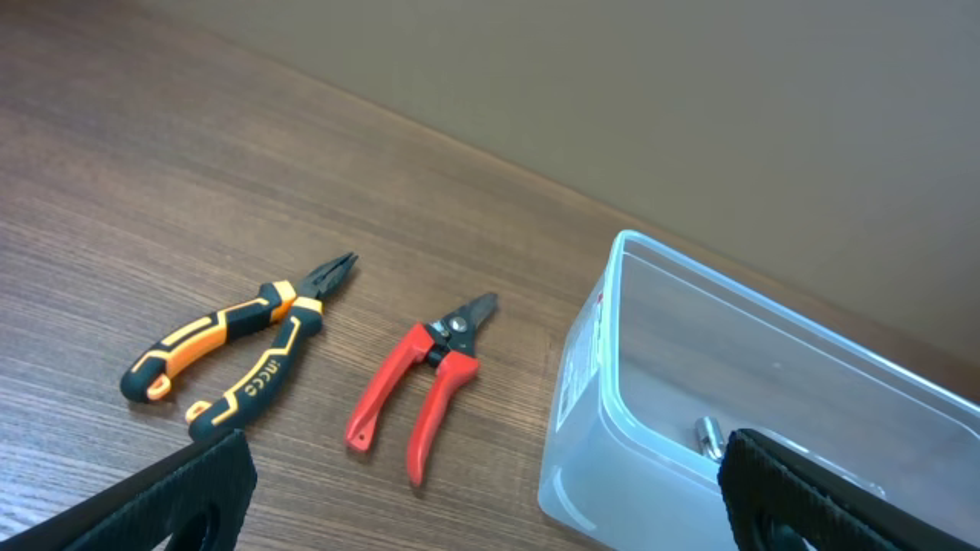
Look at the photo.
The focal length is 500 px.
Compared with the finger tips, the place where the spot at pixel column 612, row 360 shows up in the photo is higher.
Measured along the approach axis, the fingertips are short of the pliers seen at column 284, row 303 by 18.0 centimetres.
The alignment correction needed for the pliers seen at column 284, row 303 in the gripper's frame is 12.0 centimetres to the left and 6.8 centimetres down.
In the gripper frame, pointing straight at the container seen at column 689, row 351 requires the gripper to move down.
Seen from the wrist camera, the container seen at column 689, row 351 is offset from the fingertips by 14.7 centimetres to the right.
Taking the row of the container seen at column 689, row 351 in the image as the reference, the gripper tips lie below it.
